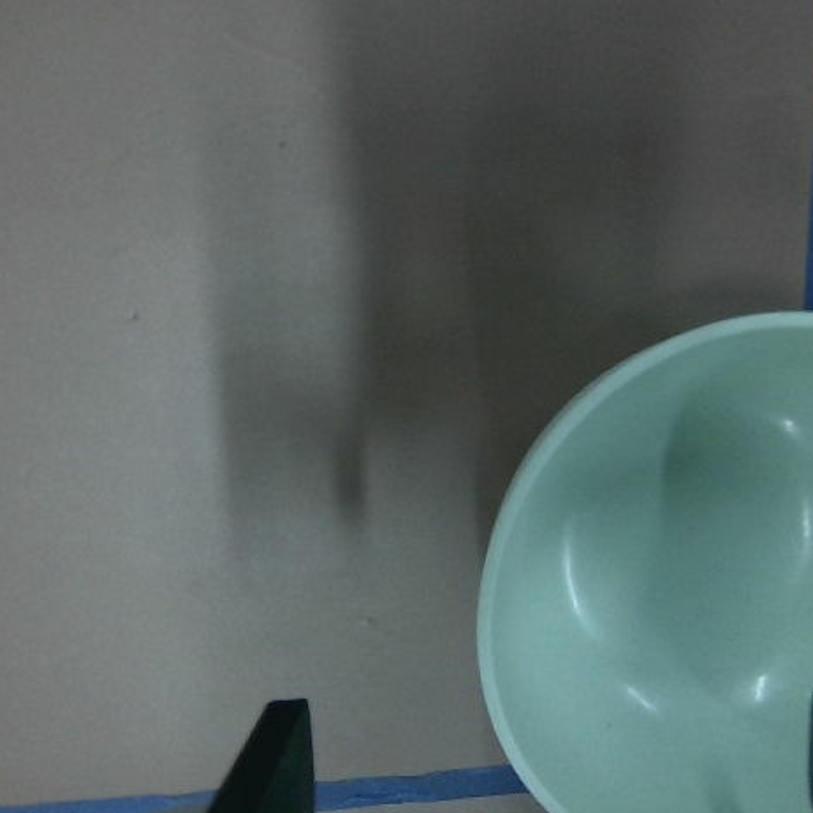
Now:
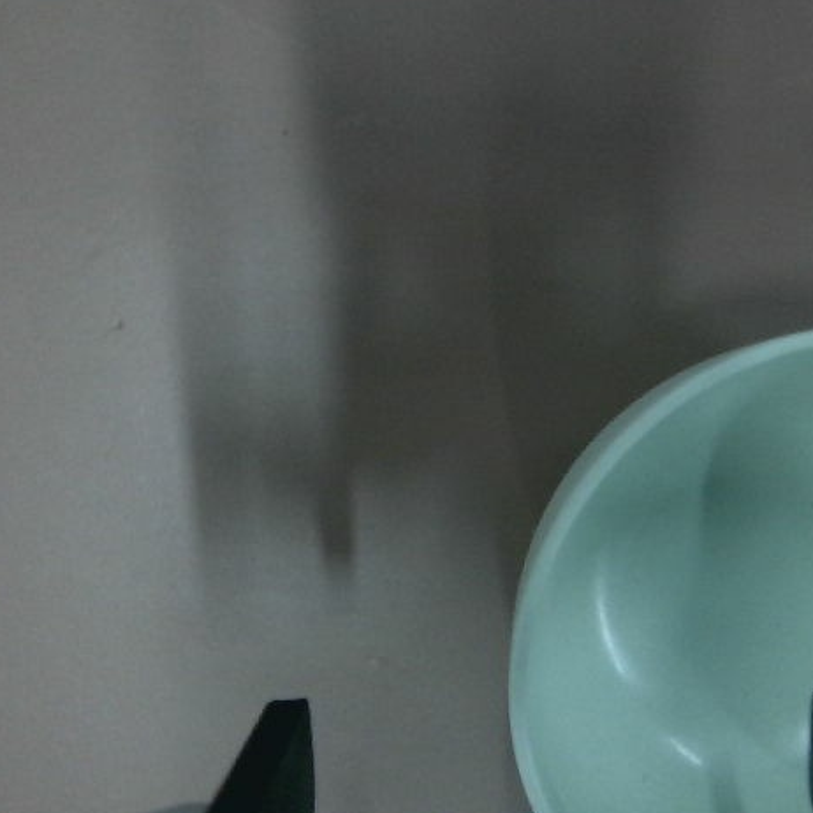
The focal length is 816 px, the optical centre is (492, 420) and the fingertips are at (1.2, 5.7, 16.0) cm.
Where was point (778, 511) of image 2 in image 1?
[731, 480]
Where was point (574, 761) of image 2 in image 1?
[540, 707]
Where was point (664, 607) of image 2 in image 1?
[629, 570]
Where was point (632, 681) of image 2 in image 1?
[598, 639]
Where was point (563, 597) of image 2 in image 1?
[533, 560]
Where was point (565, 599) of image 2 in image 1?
[535, 562]
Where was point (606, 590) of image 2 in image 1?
[573, 555]
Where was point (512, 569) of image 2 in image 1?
[489, 536]
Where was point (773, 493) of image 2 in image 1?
[726, 464]
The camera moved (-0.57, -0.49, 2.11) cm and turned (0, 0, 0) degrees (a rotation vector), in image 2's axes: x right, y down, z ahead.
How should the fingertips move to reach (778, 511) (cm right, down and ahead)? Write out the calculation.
In image 1: (731, 480)
Lens distortion: small
Without the rotation = (731, 480) rotated by (0, 0, 0) degrees = (731, 480)
Parallax in x = 731 - 778 = -47 px
Pixels from centre = 731 - 492 = 239 px
Depth = (focal length · move right - pixels from centre · move ahead) / parallax = (816 · (-0.57) - 239 · 2.11) / (-47) = (-465.12 - 504.29) / (-47) = -969.41 / (-47) = 20.6 cm
Right of the camera = (x - centre x) · depth / focal length = (778 - 492) · 20.6 / 816 = 7.2 cm
Down from the camera = (y - centre y) · depth / focal length = (511 - 420) · 20.6 / 816 = 2.3 cm
Offset = (right, down, depth) - fingertips = (7.2, 2.3, 20.6) - (1.2, 5.7, 16.0) = (6.0, -3.4, 4.6) cm
Would the fingertips close on that exact spot? no
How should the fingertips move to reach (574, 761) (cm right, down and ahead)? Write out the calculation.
In image 1: (540, 707)
Lens distortion: small
Without the rotation = (540, 707) rotated by (0, 0, 0) degrees = (540, 707)
Parallax in y = 707 - 761 = -54 px
Pixels from centre = 707 - 420 = 287 px
Depth = (focal length · move down - pixels from centre · move ahead) / parallax = (816 · (-0.49) - 287 · 2.11) / (-54) = (-399.84 - 605.57) / (-54) = -1005.41 / (-54) = 18.6 cm
Right of the camera = (x - centre x) · depth / focal length = (574 - 492) · 18.6 / 816 = 1.9 cm
Down from the camera = (y - centre y) · depth / focal length = (761 - 420) · 18.6 / 816 = 7.8 cm
Offset = (right, down, depth) - fingertips = (1.9, 7.8, 18.6) - (1.2, 5.7, 16.0) = (0.7, 2.1, 2.6) cm
Would the fingertips close on that exact spot? no
